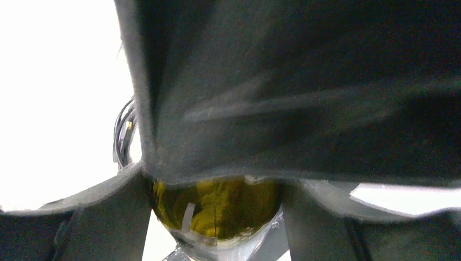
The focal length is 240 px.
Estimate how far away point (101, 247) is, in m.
0.077
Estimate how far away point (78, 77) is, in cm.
31.5
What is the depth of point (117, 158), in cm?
31.1
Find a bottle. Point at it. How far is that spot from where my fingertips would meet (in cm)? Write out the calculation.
Where the fingertips would meet: pixel (220, 159), depth ≈ 14.9 cm
Bottle: pixel (216, 213), depth ≈ 10.7 cm
Forward = object depth - fingertip depth = 10.7 - 14.9 = -4.2 cm
Right of the fingertips ≈ 0.0 cm
Down from the fingertips ≈ 2.0 cm
Straight-line distance = √(forward² + right² + down²) = √((-4.2)² + 0.0² + 2.0²) = 4.7 cm
